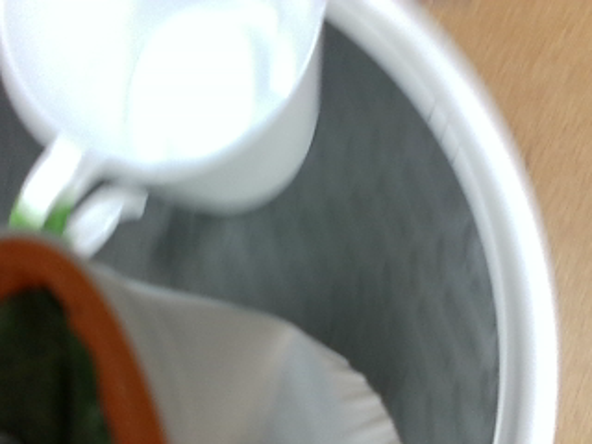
Prompt: Report the depth difference of pixel column 496, row 106 with respect to pixel column 339, row 272. Give it in millimetres.
Response: Approx. 182 millimetres

Prompt: Need to know if pixel column 561, row 235 is further from the camera than pixel column 365, row 308. (Y/N)
Response: Y

Prompt: distance from camera to pixel column 24, row 176? Give it in millimetres.
Response: Approx. 207 millimetres

Prompt: Please report the distance between the lens and pixel column 280, row 256. Give it in millimetres.
Response: Approx. 201 millimetres

Prompt: Need depth of pixel column 426, row 195 from the camera. Give it in millimetres.
Response: Approx. 200 millimetres

Prompt: Estimate, in the real 3D scene, the distance from pixel column 339, row 272 to pixel column 426, row 195. Give it in millimetres.
Response: Approx. 41 millimetres

